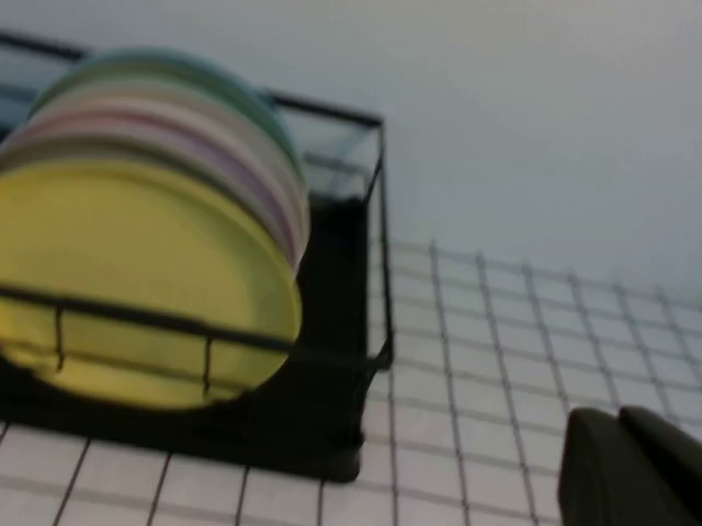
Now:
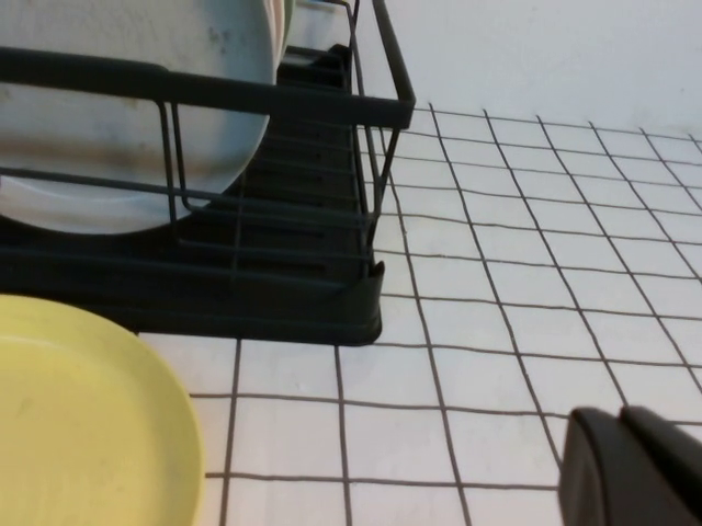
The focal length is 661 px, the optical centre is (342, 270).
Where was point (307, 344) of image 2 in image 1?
[299, 482]
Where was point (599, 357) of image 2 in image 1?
[530, 515]
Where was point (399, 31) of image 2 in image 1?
[416, 186]
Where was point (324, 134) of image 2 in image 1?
[340, 277]
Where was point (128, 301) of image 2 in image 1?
[167, 436]
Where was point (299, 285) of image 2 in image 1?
[299, 436]
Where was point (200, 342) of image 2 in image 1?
[216, 472]
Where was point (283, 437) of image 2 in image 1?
out of view
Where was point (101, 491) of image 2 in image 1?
out of view
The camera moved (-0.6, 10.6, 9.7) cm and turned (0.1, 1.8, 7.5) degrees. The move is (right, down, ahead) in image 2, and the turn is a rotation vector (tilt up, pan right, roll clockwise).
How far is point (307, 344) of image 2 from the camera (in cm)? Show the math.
Match in image 1: (299, 482)
Lens distortion: small
Without the rotation = (299, 482) rotated by (-0.1, -1.8, -7.5) degrees = (306, 489)
Disparity in y = 489 - 344 = 145 px
Pixels from centre = 489 - 270 = 219 px
Depth = (focal length * move down - pixels from centre * move ahead) / disparity = (661 * 10.6 - 219 * 9.7) / 145 = (7006.6 - 2124.3) / 145 = 4882.3 / 145 = 33.7 cm
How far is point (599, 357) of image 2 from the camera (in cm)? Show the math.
Match in image 1: (530, 515)
Lens distortion: small
Without the rotation = (530, 515) rotated by (-0.1, -1.8, -7.5) degrees = (538, 489)
Disparity in y = 489 - 357 = 132 px
Pixels from centre = 489 - 270 = 219 px
Depth = (focal length * move down - pixels from centre * move ahead) / disparity = (661 * 10.6 - 219 * 9.7) / 132 = (7006.6 - 2124.3) / 132 = 4882.3 / 132 = 37.0 cm
